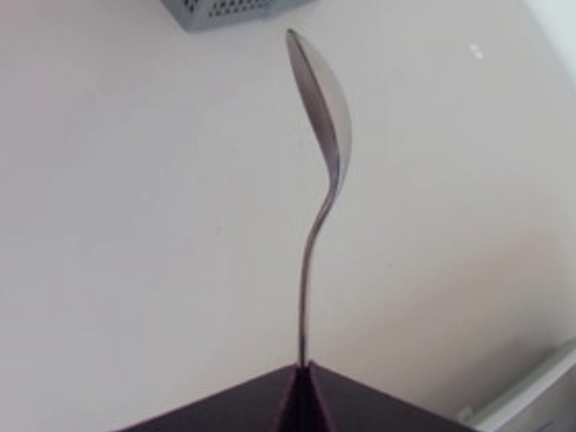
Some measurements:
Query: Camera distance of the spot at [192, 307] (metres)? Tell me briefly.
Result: The spot at [192, 307] sits about 0.218 meters away.
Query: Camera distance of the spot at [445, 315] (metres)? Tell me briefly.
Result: The spot at [445, 315] sits about 0.291 meters away.
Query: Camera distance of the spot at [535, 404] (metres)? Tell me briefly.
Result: The spot at [535, 404] sits about 0.302 meters away.
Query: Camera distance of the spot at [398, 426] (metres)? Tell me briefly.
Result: The spot at [398, 426] sits about 0.058 meters away.
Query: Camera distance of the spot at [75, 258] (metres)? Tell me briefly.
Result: The spot at [75, 258] sits about 0.200 meters away.
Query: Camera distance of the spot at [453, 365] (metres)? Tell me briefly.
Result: The spot at [453, 365] sits about 0.279 meters away.
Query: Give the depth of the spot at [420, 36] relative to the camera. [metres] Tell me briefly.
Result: It's roughly 0.413 meters from the lens.
